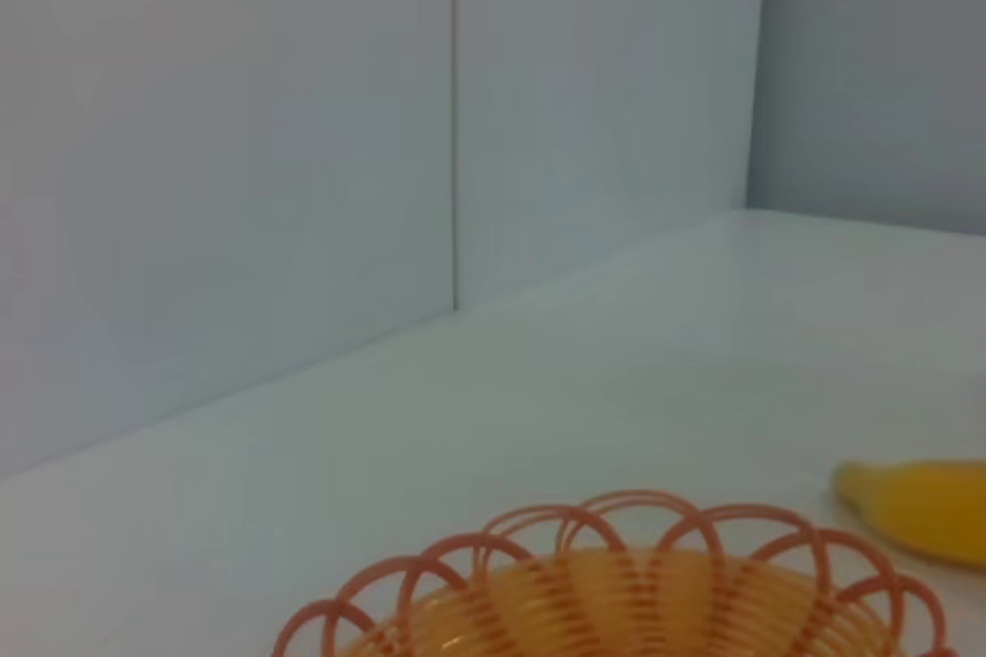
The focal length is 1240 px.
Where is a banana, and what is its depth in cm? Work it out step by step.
Pixel: (966, 511)
Endpoints: (945, 462), (945, 562)
Size in the image = 562 − 462 = 100 px
True size ≈ 3.4 cm
Distance from the camera = focal length × true size ÷ size in the image = 1240 × 3.4 ÷ 100 = 42.2 cm
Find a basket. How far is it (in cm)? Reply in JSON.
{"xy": [364, 619], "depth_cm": 30.6}
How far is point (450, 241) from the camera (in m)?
0.684
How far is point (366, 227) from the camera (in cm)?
62.9
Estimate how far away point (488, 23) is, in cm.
65.7
